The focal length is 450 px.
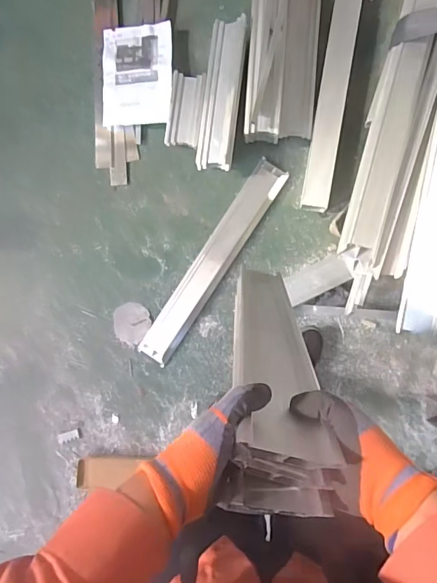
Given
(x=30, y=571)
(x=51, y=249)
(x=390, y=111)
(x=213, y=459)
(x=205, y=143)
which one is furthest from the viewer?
(x=51, y=249)

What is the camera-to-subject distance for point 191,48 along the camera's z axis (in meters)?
1.389

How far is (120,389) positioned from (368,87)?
1192 millimetres

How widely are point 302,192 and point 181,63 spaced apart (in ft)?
1.793

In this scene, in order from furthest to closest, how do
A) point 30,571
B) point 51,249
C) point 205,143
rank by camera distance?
point 51,249 → point 205,143 → point 30,571

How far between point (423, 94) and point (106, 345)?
3.706 feet

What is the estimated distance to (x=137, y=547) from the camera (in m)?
0.337

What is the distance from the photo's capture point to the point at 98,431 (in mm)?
1367

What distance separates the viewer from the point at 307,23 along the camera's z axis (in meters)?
1.330

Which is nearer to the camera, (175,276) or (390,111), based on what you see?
(390,111)

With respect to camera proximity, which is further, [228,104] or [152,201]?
[152,201]

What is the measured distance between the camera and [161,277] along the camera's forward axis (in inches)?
53.67

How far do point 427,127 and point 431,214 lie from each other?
239 millimetres

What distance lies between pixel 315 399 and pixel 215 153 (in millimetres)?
932

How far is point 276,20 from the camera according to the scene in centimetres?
121.0

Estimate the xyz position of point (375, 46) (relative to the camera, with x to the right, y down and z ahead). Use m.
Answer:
(0.466, -0.729, 1.334)

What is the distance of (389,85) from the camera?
1167 mm

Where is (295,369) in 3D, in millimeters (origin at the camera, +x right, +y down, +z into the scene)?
(92, 93, 535)

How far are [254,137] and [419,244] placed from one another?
22.22 inches

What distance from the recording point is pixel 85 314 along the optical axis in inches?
54.46

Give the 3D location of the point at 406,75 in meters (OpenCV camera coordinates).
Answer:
(0.479, -0.550, 1.140)

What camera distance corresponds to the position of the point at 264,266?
1341 millimetres
